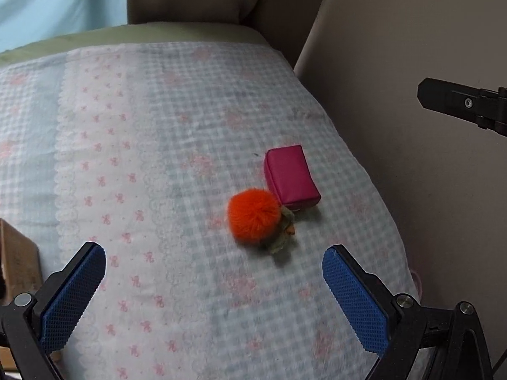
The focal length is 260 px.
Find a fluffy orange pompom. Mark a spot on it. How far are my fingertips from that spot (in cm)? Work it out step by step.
Where the fingertips would meet: pixel (215, 239), depth ~ 13.1 cm
Fluffy orange pompom: pixel (253, 211), depth ~ 32.2 cm
Ahead = object depth - fingertip depth = 32.2 - 13.1 = 19.1 cm
Right of the fingertips ~ 4.8 cm
Down from the fingertips ~ 1.6 cm
Total distance = sqrt(ahead**2 + right**2 + down**2) = sqrt(19.1**2 + 4.8**2 + 1.6**2) = 19.8 cm
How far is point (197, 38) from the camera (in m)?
0.60
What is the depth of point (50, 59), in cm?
47.9
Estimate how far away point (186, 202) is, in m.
0.37
